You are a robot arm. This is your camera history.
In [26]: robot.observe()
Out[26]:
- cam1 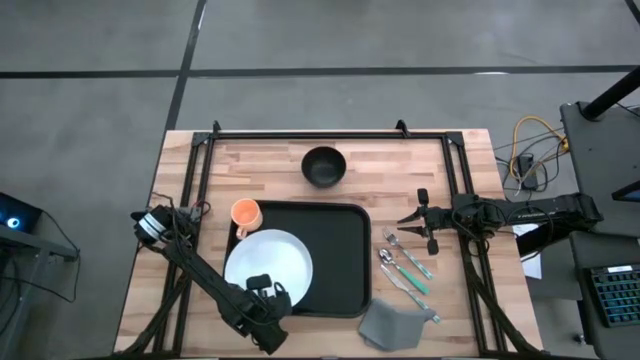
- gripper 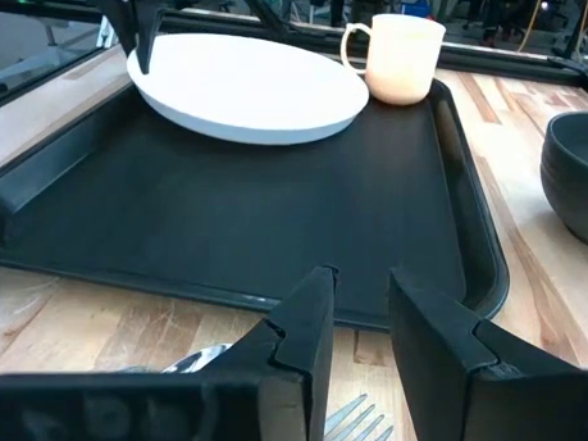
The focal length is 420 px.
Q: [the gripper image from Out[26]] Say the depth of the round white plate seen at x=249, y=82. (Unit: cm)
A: That's 54.1 centimeters.
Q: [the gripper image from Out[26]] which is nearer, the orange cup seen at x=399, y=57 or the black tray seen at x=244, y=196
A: Pretty sure it's the black tray.
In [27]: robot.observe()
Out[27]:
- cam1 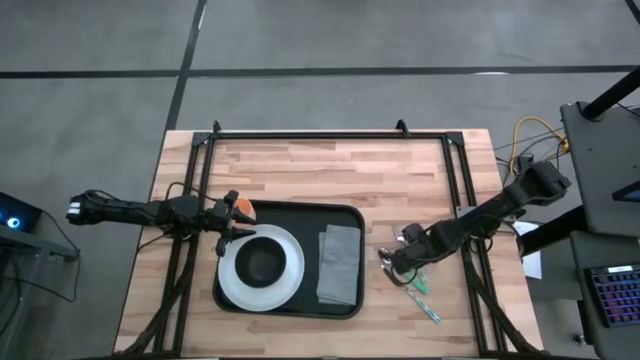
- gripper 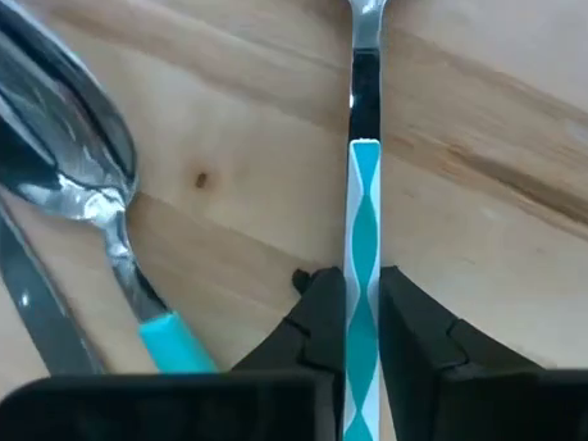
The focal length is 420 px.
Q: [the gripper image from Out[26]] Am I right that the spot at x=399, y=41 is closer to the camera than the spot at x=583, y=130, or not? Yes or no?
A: no
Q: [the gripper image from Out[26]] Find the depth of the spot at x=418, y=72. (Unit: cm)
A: Looks like 48.0 centimeters.
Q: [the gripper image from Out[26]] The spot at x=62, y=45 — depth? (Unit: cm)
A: Roughly 268.2 centimeters.
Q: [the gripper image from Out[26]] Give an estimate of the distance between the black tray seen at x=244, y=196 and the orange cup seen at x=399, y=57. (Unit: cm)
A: It's about 26.1 centimeters.
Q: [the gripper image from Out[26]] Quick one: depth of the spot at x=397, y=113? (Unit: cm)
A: Somewhere near 49.8 centimeters.
